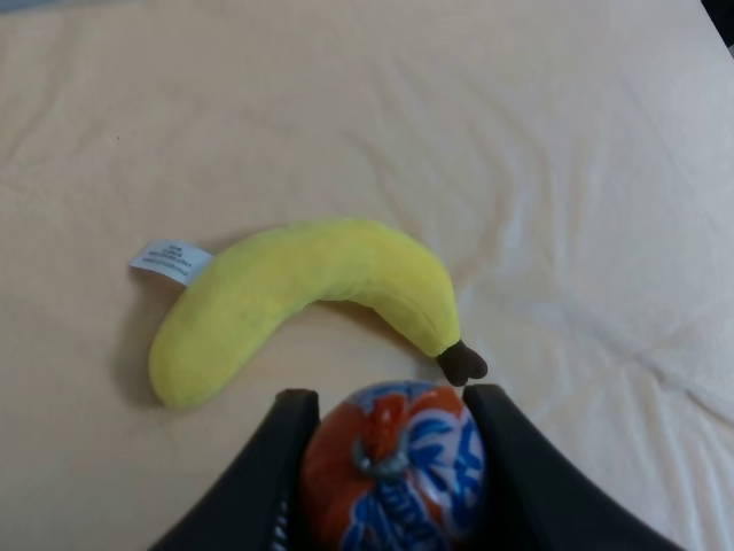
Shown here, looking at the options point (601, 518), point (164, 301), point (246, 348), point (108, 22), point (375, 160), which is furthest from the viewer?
point (375, 160)

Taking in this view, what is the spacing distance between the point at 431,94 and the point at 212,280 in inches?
8.75

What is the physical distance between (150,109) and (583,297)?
0.954 ft

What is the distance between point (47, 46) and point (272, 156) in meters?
0.126

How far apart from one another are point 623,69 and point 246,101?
32.1cm

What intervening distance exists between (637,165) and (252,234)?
31.0 cm

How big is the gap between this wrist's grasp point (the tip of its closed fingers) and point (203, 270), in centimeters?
22.5

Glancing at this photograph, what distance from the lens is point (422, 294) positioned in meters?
0.361

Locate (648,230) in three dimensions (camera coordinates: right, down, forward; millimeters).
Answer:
(202, -34, 512)

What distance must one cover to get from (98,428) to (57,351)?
0.039 metres

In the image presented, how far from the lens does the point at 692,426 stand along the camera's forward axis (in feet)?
1.531

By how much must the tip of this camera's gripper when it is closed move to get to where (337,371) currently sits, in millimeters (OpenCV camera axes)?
(-21, 23, 253)

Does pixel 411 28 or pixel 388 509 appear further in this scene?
pixel 411 28

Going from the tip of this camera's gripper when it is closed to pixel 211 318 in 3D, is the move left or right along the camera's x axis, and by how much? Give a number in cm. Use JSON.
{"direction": "left", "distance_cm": 7.4}

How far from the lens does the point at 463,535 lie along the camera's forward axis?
0.090 m

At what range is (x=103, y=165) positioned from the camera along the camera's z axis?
1.164ft

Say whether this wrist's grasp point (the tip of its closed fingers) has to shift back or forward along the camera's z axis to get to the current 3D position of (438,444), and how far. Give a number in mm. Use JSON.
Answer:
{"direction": "back", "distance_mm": 28}

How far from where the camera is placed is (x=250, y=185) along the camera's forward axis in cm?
38.7

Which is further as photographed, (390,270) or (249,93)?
(249,93)

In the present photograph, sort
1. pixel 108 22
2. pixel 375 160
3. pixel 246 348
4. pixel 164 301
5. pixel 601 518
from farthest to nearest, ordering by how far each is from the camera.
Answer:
pixel 375 160
pixel 108 22
pixel 164 301
pixel 246 348
pixel 601 518

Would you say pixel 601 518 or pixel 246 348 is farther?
pixel 246 348

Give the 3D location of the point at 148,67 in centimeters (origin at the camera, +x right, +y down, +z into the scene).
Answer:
(-12.1, -11.4, 38.4)

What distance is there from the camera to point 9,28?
1.173 feet

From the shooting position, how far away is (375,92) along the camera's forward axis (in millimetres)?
446

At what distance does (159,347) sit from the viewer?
310 millimetres

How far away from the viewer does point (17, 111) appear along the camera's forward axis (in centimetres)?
34.6

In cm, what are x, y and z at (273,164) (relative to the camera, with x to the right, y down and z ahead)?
(-5.5, -6.3, 39.7)
